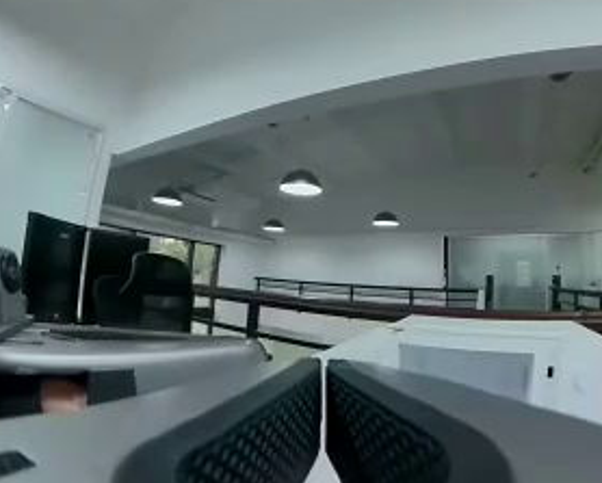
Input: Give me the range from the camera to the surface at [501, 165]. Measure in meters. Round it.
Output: ~4.9 m
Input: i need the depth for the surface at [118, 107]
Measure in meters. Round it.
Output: ~3.1 m
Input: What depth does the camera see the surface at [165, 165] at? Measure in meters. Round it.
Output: ~5.4 m
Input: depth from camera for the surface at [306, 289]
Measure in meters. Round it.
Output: ~6.5 m
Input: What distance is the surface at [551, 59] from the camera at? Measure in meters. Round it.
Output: ~1.1 m
